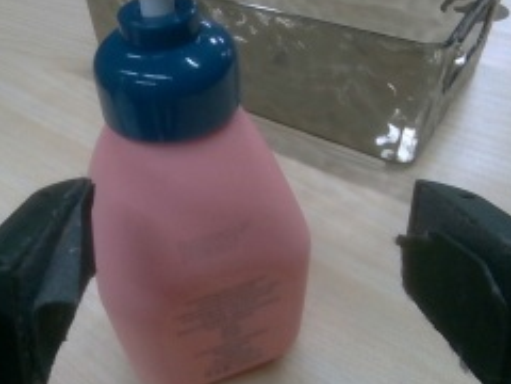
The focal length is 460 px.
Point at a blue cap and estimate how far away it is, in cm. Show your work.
Position in the image: (165, 60)
Endpoints: (97, 76), (235, 63)
Span in pixels = sqrt((235 - 97)^2 + (76 - 63)^2) = 139 px
True span ≈ 3.4 cm
Depth = focal length * true span / span in pixels = 460 * 3.4 / 139 = 11.3 cm
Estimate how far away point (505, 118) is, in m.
0.292
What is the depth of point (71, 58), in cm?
39.4
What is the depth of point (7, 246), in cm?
7.1
